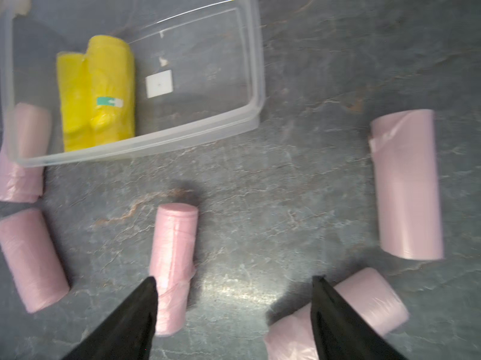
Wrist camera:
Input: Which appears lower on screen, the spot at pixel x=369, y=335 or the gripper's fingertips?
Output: the spot at pixel x=369, y=335
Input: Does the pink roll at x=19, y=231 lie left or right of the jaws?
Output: left
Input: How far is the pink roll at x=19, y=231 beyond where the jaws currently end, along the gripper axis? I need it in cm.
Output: 16.4 cm
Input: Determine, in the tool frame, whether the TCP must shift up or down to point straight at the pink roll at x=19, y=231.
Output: down
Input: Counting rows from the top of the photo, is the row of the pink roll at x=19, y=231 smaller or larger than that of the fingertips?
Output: smaller
